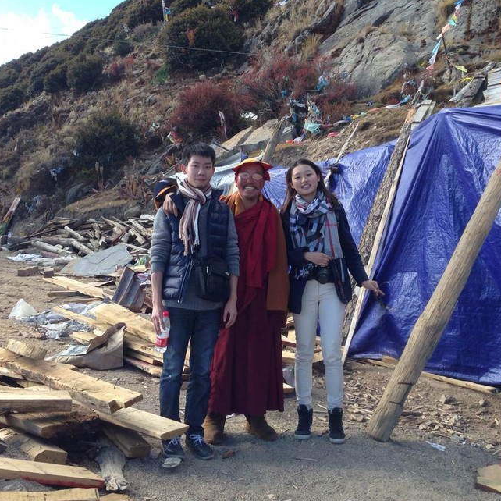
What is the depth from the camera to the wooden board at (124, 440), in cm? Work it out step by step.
Edges: (106, 422), (141, 458)
Actual span across the line of sight ≈ 29.0 cm
Span in pixels = √((141 - 106)² + (458 - 422)²) = 50 px
Focal length ≈ 530 px
Distance = focal length · actual span / span in pixels = 530 · 29.0 / 50 = 307.4 cm
